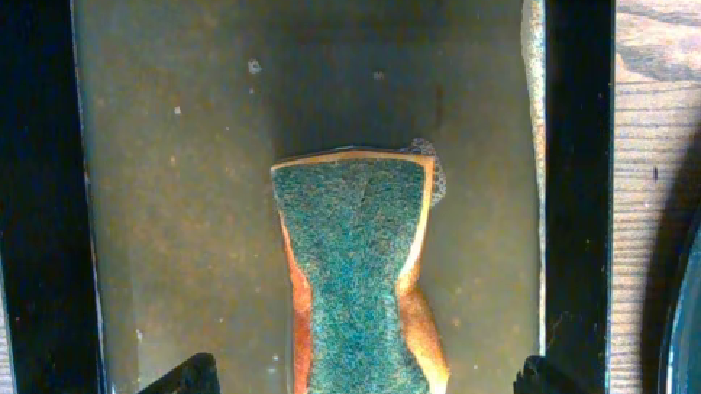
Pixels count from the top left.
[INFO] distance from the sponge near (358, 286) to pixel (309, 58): 0.08 meters.
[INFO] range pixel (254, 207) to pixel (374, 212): 0.05 meters.
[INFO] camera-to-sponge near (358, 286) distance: 0.15 meters.
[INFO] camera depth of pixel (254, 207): 0.18 meters.
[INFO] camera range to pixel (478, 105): 0.17 meters.
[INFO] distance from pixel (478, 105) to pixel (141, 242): 0.14 meters.
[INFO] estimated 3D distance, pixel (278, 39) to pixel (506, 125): 0.09 meters.
